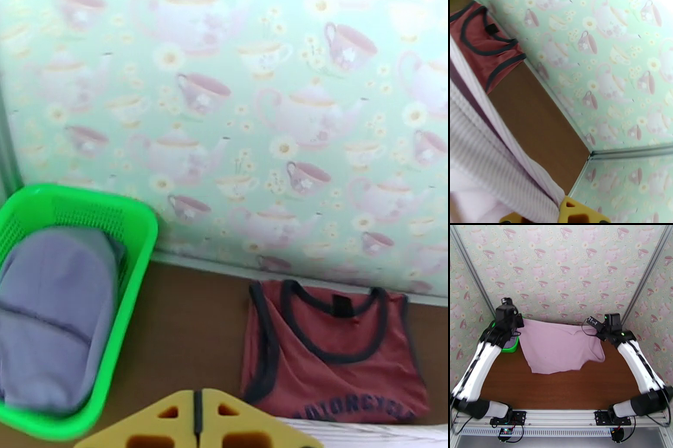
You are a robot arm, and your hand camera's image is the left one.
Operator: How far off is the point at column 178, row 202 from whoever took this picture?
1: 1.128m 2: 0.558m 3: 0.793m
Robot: 2
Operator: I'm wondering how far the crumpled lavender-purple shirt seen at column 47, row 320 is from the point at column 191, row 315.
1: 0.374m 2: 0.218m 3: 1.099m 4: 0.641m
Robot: 2
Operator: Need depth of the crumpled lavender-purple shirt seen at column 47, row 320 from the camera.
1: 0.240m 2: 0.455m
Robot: 2
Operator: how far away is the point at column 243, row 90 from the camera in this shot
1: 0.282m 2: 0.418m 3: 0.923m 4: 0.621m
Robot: 2
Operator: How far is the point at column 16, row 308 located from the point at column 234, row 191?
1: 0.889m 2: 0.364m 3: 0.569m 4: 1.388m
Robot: 2
